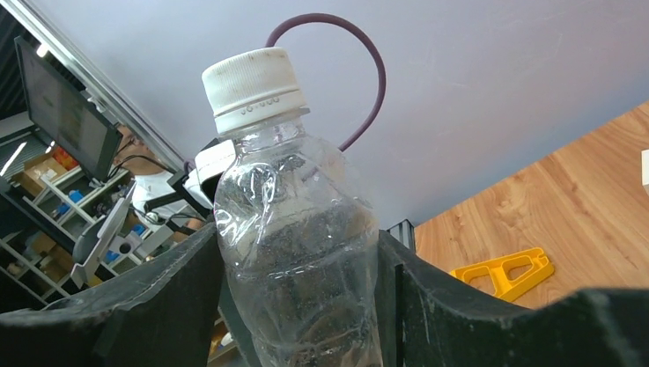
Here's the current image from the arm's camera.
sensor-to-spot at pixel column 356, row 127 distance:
69 centimetres
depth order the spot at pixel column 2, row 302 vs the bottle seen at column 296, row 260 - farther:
the spot at pixel column 2, row 302
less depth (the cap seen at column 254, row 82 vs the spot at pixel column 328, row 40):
the cap seen at column 254, row 82
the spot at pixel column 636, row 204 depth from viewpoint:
45 centimetres
